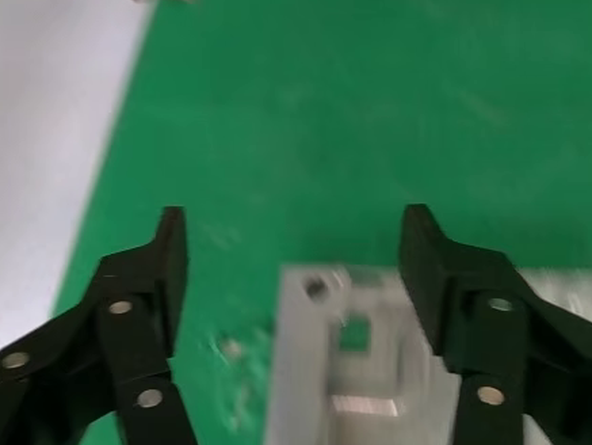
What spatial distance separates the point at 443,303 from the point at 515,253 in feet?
0.361

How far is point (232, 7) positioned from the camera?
0.309 m

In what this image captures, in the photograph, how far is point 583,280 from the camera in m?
0.224

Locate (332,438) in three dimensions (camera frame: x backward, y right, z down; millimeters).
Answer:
(-211, 12, 76)

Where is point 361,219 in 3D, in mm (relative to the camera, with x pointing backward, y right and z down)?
(-249, 27, -2)

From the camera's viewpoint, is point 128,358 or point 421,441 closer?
point 128,358

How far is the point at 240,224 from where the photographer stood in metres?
0.257

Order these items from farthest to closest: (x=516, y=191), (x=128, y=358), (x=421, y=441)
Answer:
(x=516, y=191) → (x=421, y=441) → (x=128, y=358)

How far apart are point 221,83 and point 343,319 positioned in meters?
0.135

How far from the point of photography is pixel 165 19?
314 millimetres

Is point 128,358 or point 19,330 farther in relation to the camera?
point 19,330

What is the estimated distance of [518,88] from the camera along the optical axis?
10.33 inches

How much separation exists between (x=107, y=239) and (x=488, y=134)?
0.570 feet

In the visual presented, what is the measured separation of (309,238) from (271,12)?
0.128 meters

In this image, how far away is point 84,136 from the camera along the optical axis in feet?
1.402

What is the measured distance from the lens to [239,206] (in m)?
0.261

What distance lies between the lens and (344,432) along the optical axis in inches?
8.32

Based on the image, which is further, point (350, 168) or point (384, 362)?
point (350, 168)

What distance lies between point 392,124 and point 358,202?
0.135ft

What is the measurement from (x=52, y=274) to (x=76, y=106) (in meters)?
0.138

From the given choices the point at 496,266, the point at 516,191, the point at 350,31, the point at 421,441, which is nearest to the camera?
the point at 496,266

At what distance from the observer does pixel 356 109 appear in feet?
0.890

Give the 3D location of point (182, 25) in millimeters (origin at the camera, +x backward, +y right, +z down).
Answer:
(-310, -61, -106)
